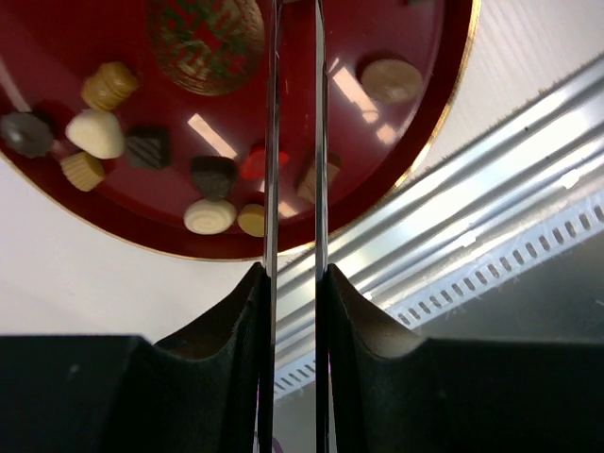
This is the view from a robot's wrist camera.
### Compute the depth of the chocolate @ (28, 136) in camera coordinates.
Approximately 23cm.

### remaining end effector advance to the round red plate @ (55, 42)?
Approximately 15cm.

### The chocolate @ (28, 136) right of the gripper?
No.

### How big is the sideways gap from the hand to the round red plate @ (55, 42), and which way?
15cm left.

